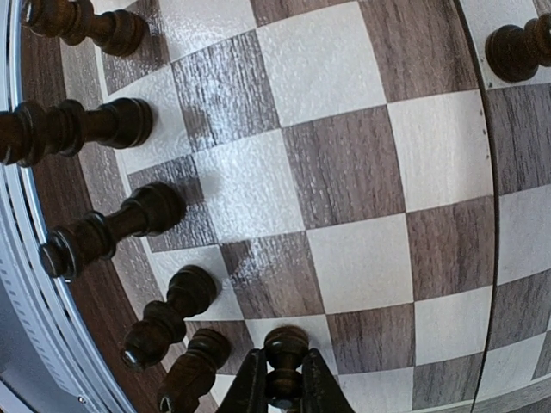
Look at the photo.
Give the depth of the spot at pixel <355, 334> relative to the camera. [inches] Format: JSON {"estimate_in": 4}
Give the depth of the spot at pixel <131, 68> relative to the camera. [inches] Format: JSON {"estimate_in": 3}
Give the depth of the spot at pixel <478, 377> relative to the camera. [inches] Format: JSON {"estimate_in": 3}
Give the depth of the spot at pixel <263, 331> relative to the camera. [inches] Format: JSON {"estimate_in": 4}
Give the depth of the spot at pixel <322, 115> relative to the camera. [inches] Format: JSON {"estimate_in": 3}
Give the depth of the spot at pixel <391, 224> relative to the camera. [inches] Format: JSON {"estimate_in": 3}
